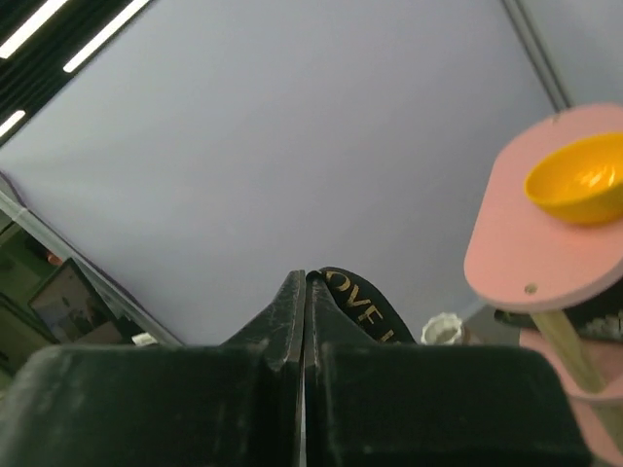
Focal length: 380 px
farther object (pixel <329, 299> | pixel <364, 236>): pixel <364, 236>
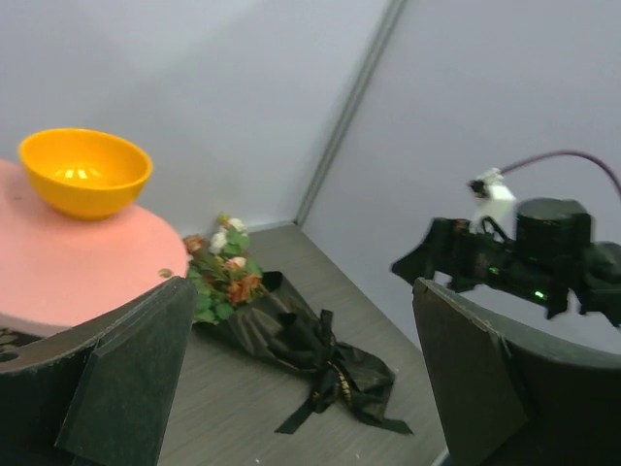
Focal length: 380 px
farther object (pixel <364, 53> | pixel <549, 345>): pixel <364, 53>
